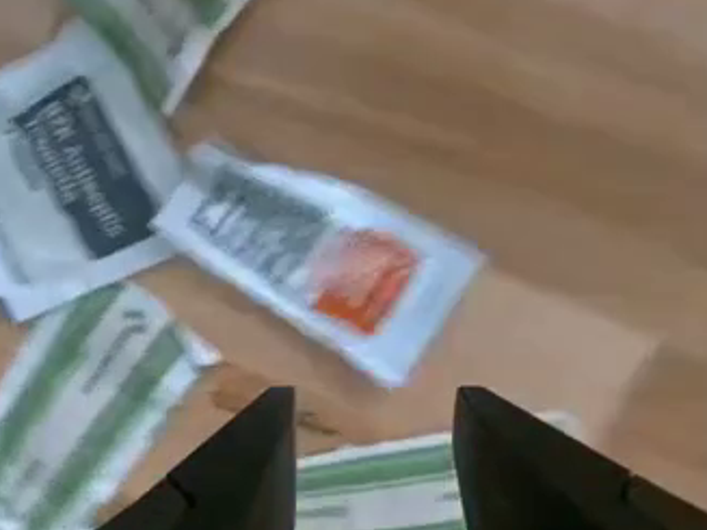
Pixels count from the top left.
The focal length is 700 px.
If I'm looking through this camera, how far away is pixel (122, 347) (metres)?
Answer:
0.162 m
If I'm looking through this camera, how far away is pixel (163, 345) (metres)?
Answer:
0.162 m
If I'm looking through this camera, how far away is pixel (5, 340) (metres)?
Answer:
0.165 m
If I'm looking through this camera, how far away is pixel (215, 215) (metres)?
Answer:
0.151 m
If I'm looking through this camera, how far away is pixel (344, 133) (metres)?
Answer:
0.145 m
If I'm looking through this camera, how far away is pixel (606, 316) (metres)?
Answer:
0.151 m
